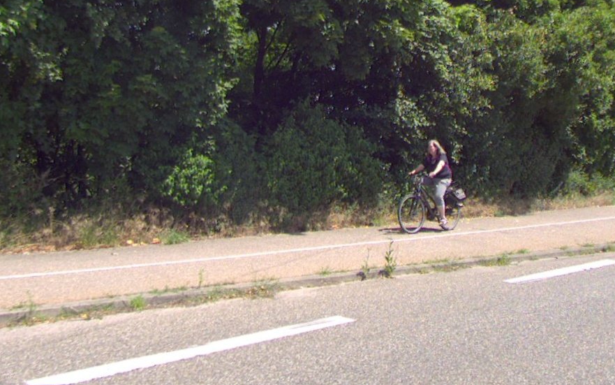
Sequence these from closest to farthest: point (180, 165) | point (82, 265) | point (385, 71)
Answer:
point (82, 265) → point (180, 165) → point (385, 71)

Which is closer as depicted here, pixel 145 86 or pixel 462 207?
pixel 145 86

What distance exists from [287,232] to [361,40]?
4.95m

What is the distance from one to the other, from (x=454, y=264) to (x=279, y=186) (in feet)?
12.9

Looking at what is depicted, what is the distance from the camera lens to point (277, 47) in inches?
697

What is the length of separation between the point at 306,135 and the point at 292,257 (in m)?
3.97

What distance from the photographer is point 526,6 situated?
62.1ft

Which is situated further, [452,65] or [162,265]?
[452,65]

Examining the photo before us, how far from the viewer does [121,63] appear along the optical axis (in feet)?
33.3

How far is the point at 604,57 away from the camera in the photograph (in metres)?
17.3

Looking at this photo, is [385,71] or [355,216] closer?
[355,216]

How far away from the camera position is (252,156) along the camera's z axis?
12.3 meters

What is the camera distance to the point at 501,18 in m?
17.4

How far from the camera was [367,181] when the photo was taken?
14.0m

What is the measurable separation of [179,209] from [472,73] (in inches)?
315

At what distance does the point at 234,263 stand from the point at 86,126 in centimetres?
316

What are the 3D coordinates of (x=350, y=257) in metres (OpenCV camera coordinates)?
(0.58, 0.86, 9.78)

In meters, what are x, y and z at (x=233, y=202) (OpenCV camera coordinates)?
(-1.29, 0.16, 12.01)

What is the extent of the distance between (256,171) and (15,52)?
465 cm

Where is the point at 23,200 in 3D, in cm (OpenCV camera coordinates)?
(-432, 12, 1029)

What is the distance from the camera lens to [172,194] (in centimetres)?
1119

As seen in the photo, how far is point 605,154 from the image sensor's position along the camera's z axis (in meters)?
21.7

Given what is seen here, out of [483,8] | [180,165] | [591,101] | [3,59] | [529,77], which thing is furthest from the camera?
[591,101]
